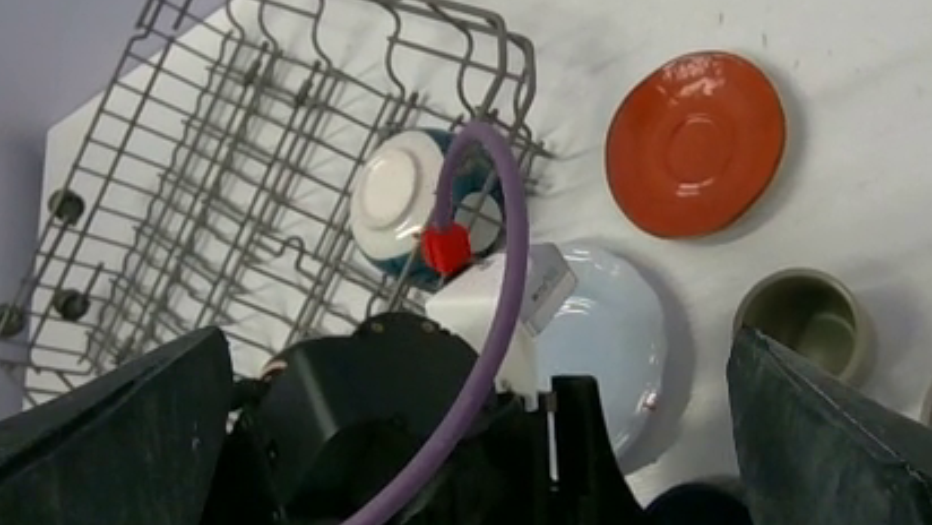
The remaining forward travel before the fingers are even with the cup near [808, 311] is 196mm.
Relative to the gripper, the cup near [808, 311] is on the right.
